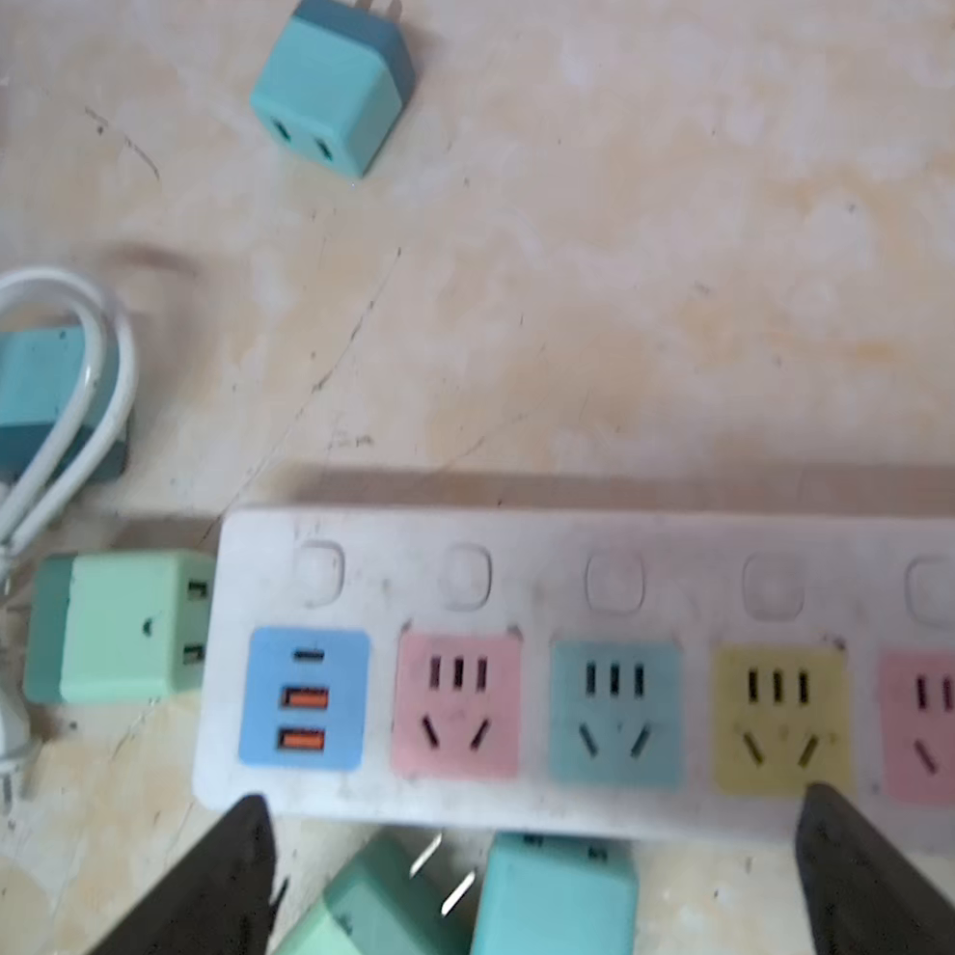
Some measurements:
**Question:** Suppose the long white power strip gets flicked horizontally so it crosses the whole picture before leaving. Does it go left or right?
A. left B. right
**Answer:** A. left

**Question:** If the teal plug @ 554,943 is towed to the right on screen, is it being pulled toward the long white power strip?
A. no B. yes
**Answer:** B. yes

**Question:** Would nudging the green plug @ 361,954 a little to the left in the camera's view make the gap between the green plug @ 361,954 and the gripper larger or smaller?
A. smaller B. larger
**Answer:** B. larger

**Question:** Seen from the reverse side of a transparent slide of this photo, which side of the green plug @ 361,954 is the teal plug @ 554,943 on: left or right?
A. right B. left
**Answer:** B. left

